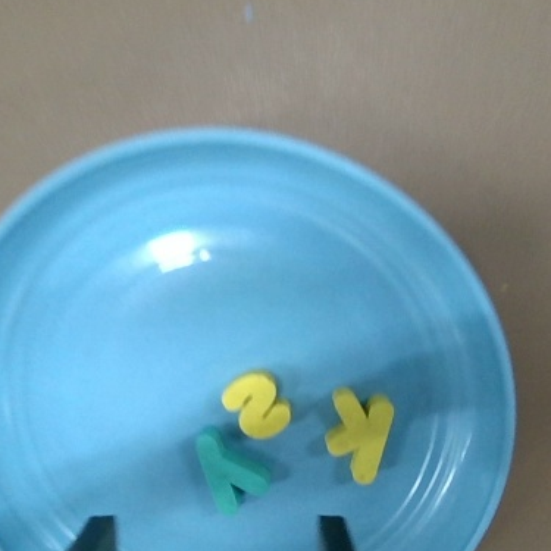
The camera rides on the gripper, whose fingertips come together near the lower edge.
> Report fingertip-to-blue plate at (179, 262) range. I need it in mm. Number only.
93
